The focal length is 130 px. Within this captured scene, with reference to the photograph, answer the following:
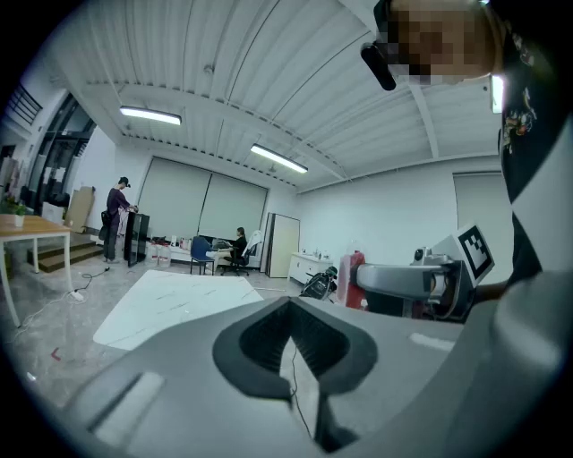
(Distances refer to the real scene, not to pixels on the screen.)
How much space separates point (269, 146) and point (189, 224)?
283.3 centimetres

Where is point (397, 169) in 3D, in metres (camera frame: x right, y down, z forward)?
(2.088, -1.136, 2.025)

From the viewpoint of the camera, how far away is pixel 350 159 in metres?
2.410

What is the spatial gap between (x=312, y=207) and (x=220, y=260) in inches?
113.94

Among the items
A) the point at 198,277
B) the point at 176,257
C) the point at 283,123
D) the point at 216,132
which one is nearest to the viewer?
the point at 198,277

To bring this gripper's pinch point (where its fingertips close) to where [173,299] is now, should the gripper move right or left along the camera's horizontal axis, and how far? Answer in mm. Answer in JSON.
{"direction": "left", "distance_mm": 549}

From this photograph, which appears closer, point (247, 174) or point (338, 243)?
point (338, 243)

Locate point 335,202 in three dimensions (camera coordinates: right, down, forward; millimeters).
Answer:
(1167, -656, 3193)

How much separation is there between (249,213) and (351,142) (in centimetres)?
318.7

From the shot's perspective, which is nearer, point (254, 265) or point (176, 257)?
point (176, 257)

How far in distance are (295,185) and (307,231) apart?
1.621m

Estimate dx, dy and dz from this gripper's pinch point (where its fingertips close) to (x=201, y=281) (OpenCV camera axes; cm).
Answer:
(-57.0, 28.9, 65.7)

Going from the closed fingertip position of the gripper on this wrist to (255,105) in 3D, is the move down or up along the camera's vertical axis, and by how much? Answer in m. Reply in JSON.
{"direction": "up", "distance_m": 1.838}

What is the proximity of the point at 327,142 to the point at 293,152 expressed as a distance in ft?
2.465

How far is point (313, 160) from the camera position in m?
2.439

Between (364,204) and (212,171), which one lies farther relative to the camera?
(212,171)

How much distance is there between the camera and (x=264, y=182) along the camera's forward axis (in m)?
3.905

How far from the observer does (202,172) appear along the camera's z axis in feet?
10.739

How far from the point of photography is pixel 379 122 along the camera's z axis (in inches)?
53.70

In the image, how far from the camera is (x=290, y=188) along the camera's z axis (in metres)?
4.346

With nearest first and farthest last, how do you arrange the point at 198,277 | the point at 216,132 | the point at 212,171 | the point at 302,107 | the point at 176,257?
the point at 198,277 → the point at 302,107 → the point at 216,132 → the point at 176,257 → the point at 212,171

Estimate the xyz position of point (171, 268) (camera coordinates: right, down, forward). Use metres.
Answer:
(-2.508, 0.857, 2.323)

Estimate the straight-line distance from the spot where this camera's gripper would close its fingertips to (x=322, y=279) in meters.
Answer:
2.187

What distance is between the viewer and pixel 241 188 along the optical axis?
12.642 ft

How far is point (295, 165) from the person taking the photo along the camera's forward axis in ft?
7.983

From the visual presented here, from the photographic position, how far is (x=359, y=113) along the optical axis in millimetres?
1337

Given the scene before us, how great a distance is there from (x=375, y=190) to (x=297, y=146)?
68.65 inches
